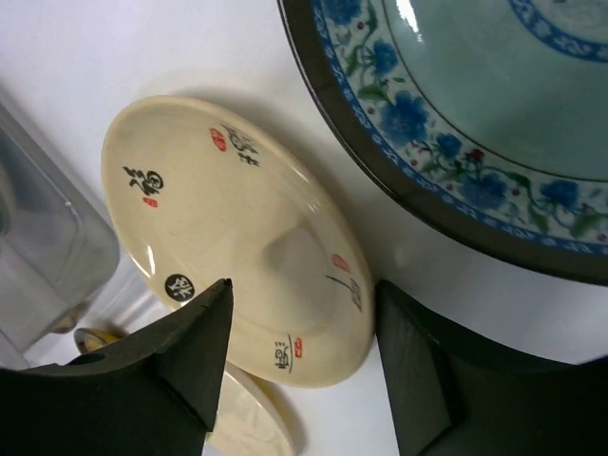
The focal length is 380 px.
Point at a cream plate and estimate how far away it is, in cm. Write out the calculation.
Pixel: (210, 201)
Edge pixels: (113, 122), (364, 358)
Apparent size = sqrt((364 - 113)**2 + (358 - 122)**2) = 345 px
Physical size ~ 14.4 cm
Depth = focal length * physical size / apparent size = 380 * 14.4 / 345 = 15.9 cm
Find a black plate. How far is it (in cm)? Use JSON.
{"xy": [562, 263], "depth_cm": 9.2}
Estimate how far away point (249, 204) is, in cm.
15.8
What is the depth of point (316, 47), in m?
0.10
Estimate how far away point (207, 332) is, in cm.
10.6
